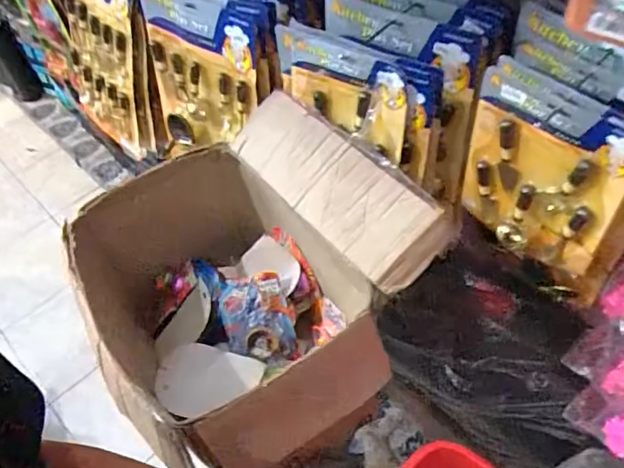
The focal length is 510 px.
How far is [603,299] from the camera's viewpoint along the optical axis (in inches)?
32.83

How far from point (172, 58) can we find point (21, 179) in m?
1.96

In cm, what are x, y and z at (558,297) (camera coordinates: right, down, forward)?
(46.0, 11.8, 93.3)

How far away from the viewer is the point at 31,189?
2.55 metres

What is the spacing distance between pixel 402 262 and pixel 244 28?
0.48 m

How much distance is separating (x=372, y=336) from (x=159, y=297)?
52.9 centimetres

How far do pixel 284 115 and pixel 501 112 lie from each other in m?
0.37

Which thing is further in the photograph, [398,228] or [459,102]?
[459,102]

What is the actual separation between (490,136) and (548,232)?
160mm

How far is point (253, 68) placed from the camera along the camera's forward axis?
0.92m

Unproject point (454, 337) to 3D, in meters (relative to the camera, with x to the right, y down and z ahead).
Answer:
(0.323, 0.235, 1.137)

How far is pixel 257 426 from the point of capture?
614 mm

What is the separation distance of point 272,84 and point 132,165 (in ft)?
4.98

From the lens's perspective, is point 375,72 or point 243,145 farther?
point 243,145

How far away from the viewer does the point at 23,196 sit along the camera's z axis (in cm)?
250.0

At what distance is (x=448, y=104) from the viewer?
0.82 m

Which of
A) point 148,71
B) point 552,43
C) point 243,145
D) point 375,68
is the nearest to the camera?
point 552,43

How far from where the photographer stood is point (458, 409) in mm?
1179

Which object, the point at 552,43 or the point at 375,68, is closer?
the point at 552,43

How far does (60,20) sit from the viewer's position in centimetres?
155.1

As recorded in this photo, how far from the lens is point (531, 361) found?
3.464 feet

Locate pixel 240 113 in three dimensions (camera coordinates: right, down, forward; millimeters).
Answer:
(-134, -227, 978)

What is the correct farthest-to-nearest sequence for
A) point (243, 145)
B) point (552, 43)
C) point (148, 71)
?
point (148, 71) > point (243, 145) > point (552, 43)
